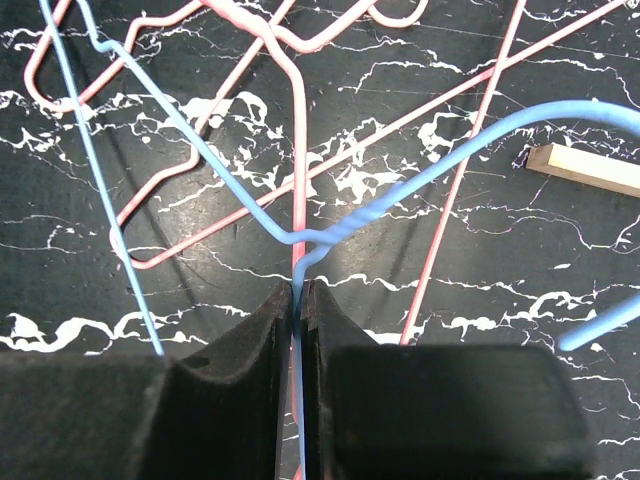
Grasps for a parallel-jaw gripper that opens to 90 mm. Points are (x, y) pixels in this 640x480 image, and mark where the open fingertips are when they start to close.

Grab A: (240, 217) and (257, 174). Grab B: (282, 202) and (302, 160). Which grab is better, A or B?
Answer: A

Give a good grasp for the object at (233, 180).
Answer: [[219, 214], [272, 172]]

